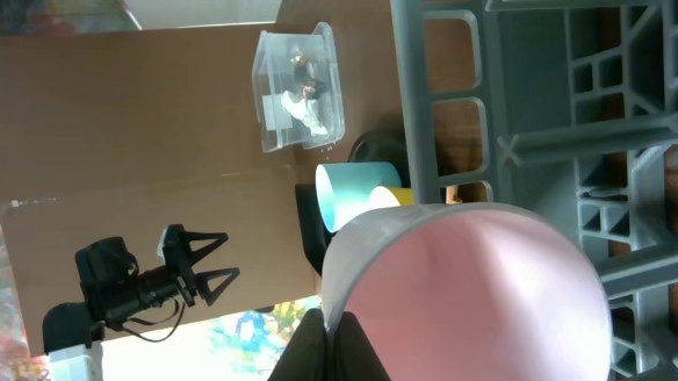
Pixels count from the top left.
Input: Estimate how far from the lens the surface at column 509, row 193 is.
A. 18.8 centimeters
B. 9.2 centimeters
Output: A
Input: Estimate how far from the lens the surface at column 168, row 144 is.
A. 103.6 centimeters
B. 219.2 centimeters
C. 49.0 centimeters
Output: A
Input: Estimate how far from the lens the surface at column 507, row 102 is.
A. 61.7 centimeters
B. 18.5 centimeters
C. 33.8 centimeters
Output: B
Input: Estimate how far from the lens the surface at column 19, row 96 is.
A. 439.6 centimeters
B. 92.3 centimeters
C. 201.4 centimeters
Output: B
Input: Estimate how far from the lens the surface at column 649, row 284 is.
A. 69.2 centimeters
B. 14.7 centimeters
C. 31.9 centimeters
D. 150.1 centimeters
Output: B
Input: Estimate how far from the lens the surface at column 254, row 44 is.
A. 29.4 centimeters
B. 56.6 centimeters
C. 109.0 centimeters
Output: C
